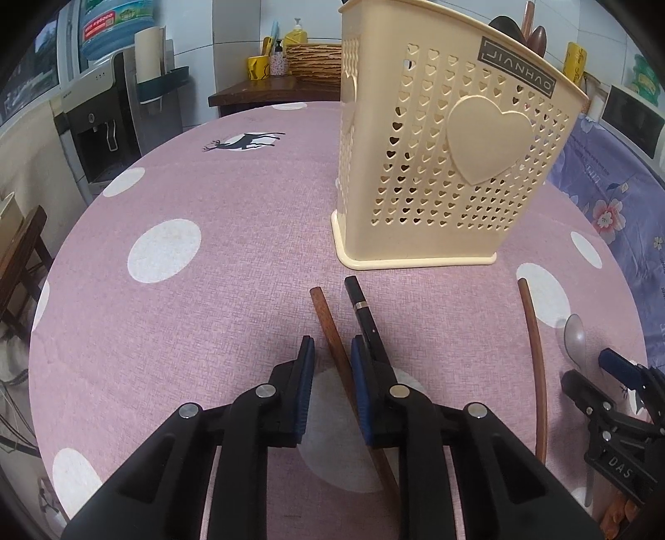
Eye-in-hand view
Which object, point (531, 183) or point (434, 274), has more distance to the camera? Point (434, 274)
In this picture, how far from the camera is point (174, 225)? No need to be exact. 0.18 m
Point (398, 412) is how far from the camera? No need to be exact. 0.07 m
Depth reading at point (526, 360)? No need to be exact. 0.13 m
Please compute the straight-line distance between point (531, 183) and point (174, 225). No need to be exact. 0.27 m
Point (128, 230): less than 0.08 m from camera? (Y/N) N
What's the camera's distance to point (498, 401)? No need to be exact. 0.11 m
